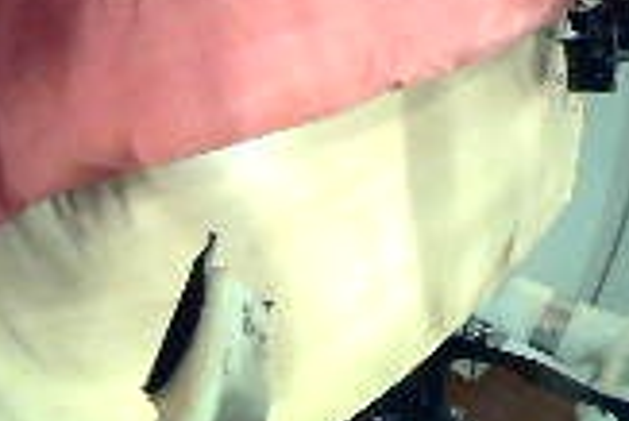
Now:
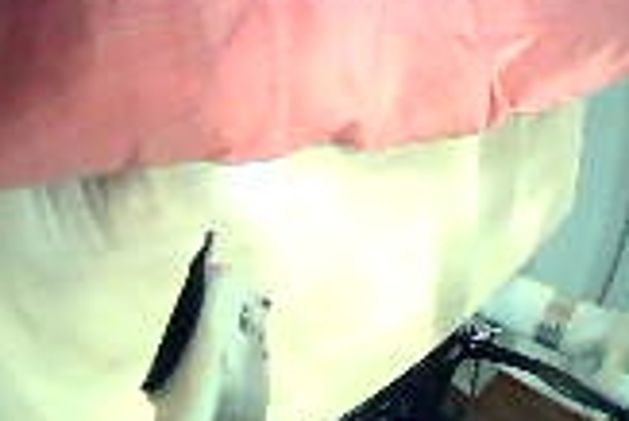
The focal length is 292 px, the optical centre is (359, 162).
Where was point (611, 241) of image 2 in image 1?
[612, 224]
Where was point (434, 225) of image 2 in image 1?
[409, 244]
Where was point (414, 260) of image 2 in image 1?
[387, 285]
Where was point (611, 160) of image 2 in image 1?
[612, 141]
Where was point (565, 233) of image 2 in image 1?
[564, 216]
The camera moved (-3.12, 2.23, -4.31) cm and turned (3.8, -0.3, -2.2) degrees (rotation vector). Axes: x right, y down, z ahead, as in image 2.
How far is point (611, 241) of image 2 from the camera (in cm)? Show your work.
Match in image 1: (612, 224)
Lens distortion: too large to triangulate
Estimated depth: about 89.6 cm
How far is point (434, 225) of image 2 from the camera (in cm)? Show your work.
Match in image 1: (409, 244)
Lens distortion: small
With the camera's turn undone = (409, 244) rotated by (-3.8, 0.3, 2.2) degrees = (408, 267)
Shift in y = 267 - 225 = 42 px
Pixels from centre = 267 - 162 = 105 px
Depth = (focal length * move down - pixels from centre * move ahead) / shift = (292 * 2.23 - 105 * (-4.31)) / 42 = (651.16 - (-452.55)) / 42 = 1103.71 / 42 = 26.3 cm
